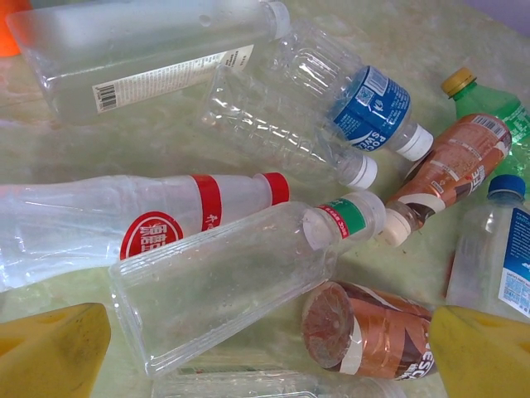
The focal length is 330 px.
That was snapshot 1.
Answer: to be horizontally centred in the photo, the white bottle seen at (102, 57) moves right.
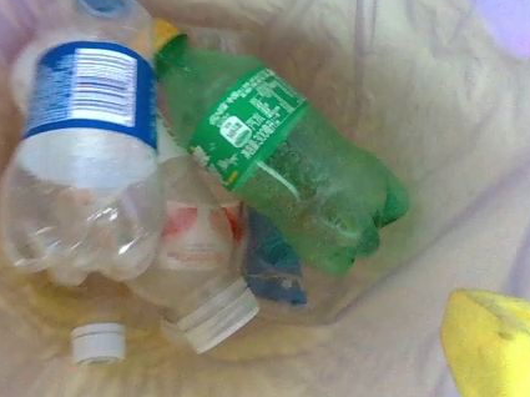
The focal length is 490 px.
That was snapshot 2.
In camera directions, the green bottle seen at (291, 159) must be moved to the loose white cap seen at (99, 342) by 9.9 cm left, 10.4 cm down and 3.7 cm forward.
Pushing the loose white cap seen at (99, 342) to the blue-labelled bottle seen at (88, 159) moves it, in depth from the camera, closer
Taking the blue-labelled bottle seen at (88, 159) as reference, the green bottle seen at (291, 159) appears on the right side in the photo.
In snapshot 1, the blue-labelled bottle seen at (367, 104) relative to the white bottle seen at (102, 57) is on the right.
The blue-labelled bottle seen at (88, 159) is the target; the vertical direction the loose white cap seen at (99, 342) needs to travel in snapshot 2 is up.
